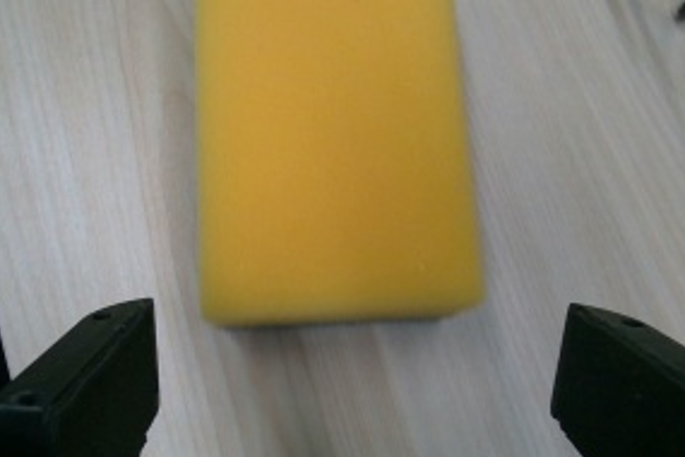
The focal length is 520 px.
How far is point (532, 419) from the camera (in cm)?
15.7
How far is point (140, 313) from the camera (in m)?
0.089
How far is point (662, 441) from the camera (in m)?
0.064
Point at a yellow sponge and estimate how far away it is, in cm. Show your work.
Position in the image: (337, 234)
Edge pixels: (200, 163), (467, 158)
Span in pixels = √((467 - 200)² + (163 - 158)²) = 267 px
Physical span ≈ 6.8 cm
Distance = focal length · physical span / span in pixels = 520 · 6.8 / 267 = 13.2 cm
